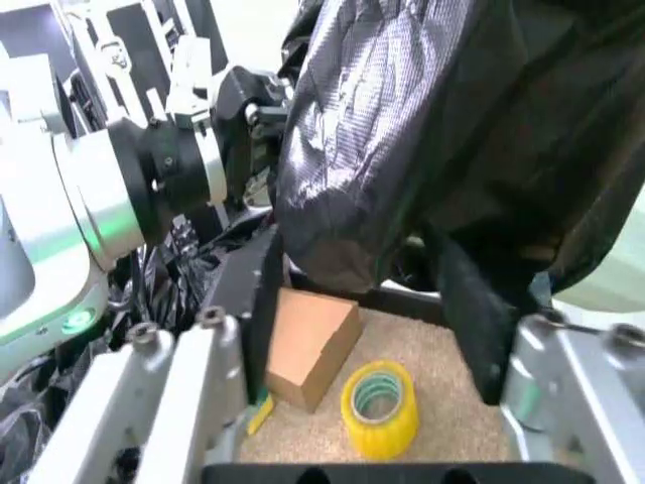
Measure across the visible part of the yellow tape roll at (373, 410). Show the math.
Real size ~ 11.8 cm
Opposite edges: (342, 416), (416, 404)
Apparent size = sqrt((416 - 342)**2 + (416 - 404)**2) = 75 px
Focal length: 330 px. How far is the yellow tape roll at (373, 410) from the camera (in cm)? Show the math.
Distance from the camera = focal length * real size / apparent size = 330 * 11.8 / 75 = 51.9 cm
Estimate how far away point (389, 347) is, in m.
0.658
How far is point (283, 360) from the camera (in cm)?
63.9
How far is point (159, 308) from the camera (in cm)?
72.1
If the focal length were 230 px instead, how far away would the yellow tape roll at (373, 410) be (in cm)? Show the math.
Distance from the camera = focal length * real size / apparent size = 230 * 11.8 / 75 = 36.2 cm
